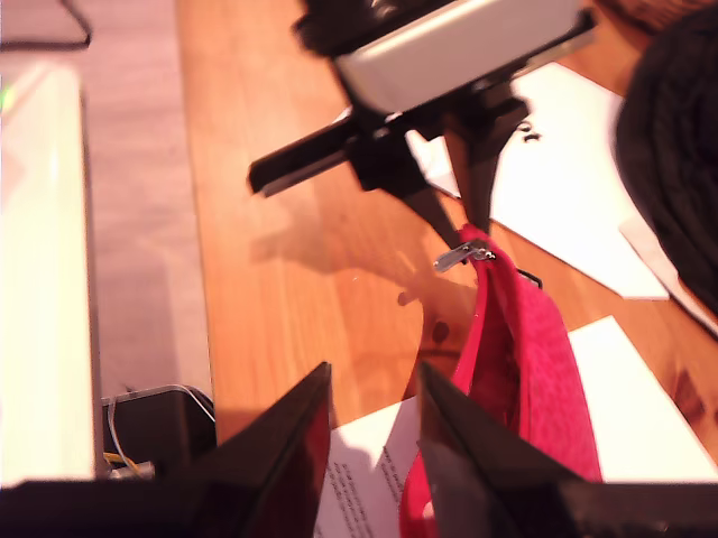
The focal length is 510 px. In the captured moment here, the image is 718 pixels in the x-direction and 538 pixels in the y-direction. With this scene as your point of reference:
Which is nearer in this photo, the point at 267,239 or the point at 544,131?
the point at 267,239

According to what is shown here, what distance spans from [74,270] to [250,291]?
0.11m

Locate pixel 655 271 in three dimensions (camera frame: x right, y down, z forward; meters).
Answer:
(0.222, 0.000, 0.392)

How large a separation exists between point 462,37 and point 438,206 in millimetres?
116

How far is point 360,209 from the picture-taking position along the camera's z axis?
0.39 metres

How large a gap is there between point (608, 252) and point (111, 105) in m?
0.41

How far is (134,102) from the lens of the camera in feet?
1.33

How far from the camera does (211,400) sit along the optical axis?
30.9cm

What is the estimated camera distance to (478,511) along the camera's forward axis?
0.272 feet

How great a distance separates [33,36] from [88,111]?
0.10 m

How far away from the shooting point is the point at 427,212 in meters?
0.25

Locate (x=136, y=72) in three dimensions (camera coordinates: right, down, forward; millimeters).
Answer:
(-190, -165, 422)

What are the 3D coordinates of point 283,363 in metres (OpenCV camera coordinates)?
(-0.053, 0.058, 0.322)

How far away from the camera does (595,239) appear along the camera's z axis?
40.2 cm

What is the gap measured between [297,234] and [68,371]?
166 mm

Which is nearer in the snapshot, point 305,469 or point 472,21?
point 305,469

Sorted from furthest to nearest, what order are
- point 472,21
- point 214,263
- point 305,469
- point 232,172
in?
point 232,172 → point 214,263 → point 472,21 → point 305,469

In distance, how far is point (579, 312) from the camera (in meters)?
0.37

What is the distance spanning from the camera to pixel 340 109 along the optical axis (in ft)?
1.42

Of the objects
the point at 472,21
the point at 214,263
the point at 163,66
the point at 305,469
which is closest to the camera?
the point at 305,469

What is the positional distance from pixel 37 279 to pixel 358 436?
0.22m

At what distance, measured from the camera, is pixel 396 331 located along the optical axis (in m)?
0.34
